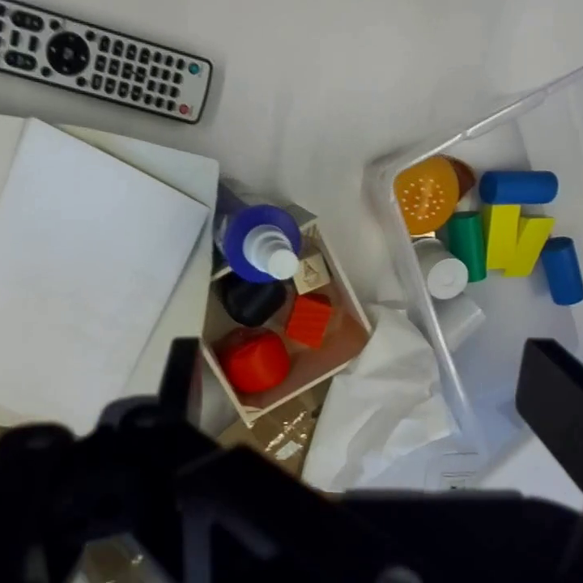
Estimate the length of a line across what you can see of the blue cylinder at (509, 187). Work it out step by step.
Real span ≈ 6.7 cm
Edge pixels: (479, 187), (557, 187)
Apparent span = 557 − 479 = 78 px
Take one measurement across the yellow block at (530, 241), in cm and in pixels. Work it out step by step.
Real span ≈ 6.1 cm
Edge pixels: (521, 276), (537, 216)
Apparent span = √((537 − 521)² + (276 − 216)²) = 62 px
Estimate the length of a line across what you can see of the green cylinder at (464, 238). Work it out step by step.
Real span ≈ 6.6 cm
Edge pixels: (461, 212), (471, 282)
Apparent span = √((471 − 461)² + (282 − 212)²) = 71 px
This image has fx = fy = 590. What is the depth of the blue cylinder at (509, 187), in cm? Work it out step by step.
Distance from the camera = focal length × real span ÷ apparent span = 590 × 6.7 ÷ 78 = 50.7 cm
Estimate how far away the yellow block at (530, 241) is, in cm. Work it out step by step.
Distance from the camera = focal length × real span ÷ apparent span = 590 × 6.1 ÷ 62 = 58.0 cm
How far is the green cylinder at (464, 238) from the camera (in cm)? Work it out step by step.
Distance from the camera = focal length × real span ÷ apparent span = 590 × 6.6 ÷ 71 = 54.8 cm
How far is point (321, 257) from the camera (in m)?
0.501
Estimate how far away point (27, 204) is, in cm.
42.8
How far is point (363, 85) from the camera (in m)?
0.503
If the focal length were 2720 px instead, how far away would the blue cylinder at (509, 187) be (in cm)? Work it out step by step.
Distance from the camera = focal length × real span ÷ apparent span = 2720 × 6.7 ÷ 78 = 233.6 cm
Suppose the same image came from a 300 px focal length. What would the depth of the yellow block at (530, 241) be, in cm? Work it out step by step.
Distance from the camera = focal length × real span ÷ apparent span = 300 × 6.1 ÷ 62 = 29.5 cm
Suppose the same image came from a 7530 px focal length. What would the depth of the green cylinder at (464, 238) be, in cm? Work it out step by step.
Distance from the camera = focal length × real span ÷ apparent span = 7530 × 6.6 ÷ 71 = 700.0 cm
